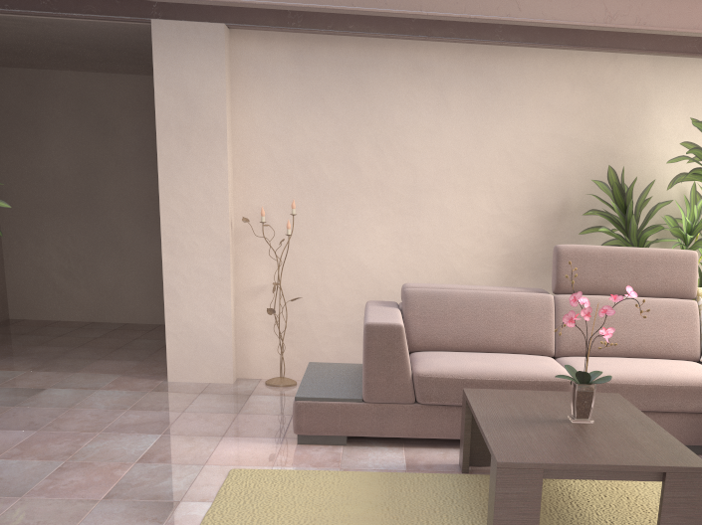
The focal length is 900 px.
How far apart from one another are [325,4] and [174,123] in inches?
45.9

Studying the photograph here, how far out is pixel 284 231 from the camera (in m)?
5.83

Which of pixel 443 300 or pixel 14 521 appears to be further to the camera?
pixel 443 300

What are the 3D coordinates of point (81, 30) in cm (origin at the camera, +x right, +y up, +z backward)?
(-160, 133, -615)

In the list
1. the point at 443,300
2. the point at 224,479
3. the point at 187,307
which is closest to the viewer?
the point at 224,479

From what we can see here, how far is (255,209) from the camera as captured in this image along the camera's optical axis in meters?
5.83

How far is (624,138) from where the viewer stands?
18.8ft

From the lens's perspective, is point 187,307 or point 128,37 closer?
point 187,307

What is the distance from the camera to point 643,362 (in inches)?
178

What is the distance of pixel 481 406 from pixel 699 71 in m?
3.14

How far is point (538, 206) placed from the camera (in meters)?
5.78

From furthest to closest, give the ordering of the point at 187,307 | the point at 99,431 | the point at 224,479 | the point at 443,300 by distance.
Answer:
1. the point at 187,307
2. the point at 443,300
3. the point at 99,431
4. the point at 224,479

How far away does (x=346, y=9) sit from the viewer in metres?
5.02

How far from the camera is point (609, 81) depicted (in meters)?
5.72

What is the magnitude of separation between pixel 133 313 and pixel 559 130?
4277 mm

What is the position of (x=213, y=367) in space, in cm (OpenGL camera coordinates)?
(-85, -65, -571)

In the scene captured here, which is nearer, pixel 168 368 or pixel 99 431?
pixel 99 431

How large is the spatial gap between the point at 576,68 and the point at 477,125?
2.19 feet

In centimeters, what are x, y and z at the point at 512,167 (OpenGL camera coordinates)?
(99, 57, -577)

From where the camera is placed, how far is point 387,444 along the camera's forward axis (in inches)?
169

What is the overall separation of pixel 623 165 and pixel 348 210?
1720 mm

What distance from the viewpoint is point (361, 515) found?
3.23 meters

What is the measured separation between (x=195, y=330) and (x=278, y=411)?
984mm
